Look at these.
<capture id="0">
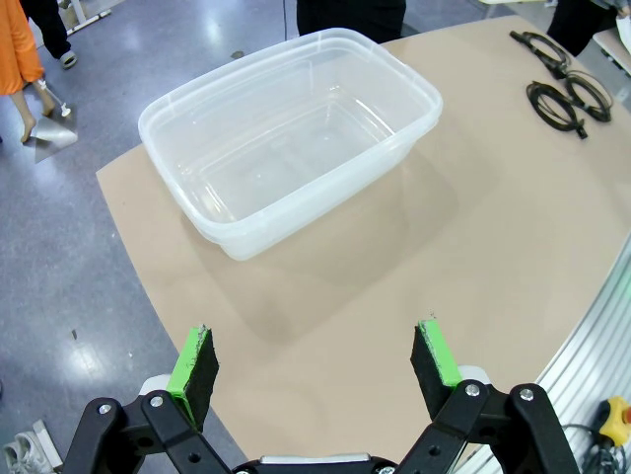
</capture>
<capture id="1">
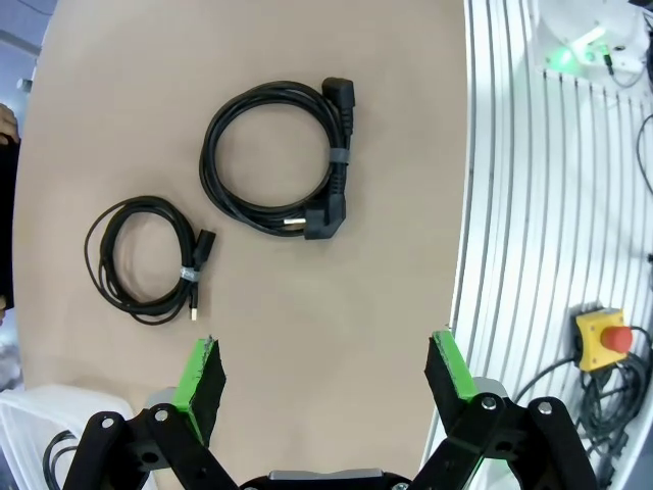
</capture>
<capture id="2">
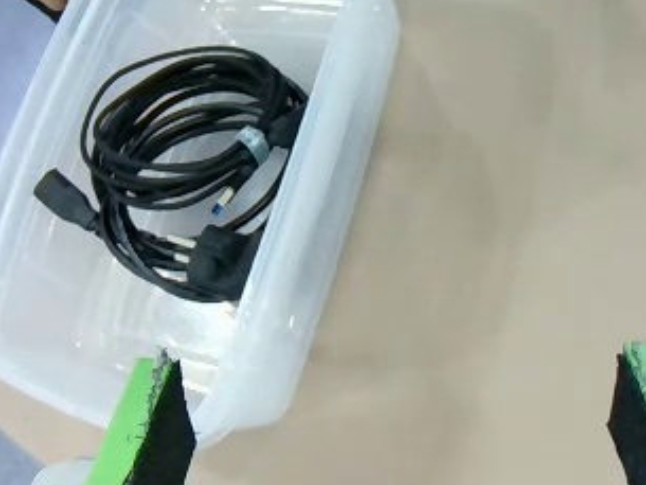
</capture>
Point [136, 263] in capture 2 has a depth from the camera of 43.9 cm.
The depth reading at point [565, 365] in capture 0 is 52.8 cm.
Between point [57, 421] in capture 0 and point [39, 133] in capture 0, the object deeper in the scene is point [39, 133] in capture 0.
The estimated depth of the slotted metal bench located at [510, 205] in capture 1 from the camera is 47.4 cm.
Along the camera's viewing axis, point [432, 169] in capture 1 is 34.3 cm out.
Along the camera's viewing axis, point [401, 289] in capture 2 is 46.3 cm out.
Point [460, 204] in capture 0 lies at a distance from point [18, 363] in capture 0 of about 170.2 cm.
